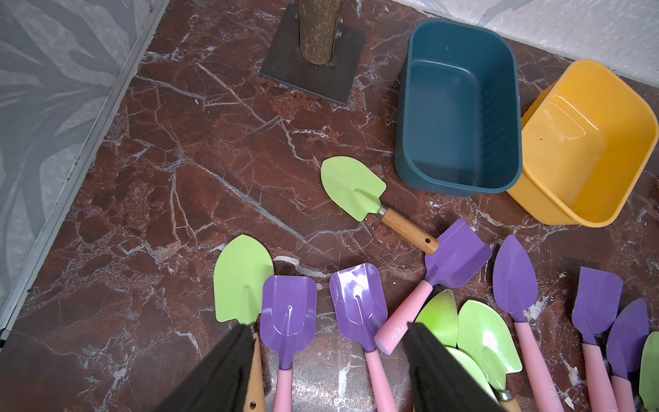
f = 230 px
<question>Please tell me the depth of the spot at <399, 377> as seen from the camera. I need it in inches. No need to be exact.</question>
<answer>12</answer>
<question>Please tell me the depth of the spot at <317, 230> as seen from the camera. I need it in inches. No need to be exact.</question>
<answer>13</answer>
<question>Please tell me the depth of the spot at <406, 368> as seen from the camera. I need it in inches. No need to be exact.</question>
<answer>12</answer>
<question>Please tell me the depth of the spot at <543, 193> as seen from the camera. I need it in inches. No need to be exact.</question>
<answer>12</answer>
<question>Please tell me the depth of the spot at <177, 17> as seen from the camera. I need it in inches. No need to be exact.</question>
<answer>15</answer>
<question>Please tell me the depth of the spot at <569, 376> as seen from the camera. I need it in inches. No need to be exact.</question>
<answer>13</answer>
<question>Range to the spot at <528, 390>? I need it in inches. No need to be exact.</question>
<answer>12</answer>
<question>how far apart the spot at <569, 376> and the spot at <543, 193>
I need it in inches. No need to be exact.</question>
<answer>10</answer>
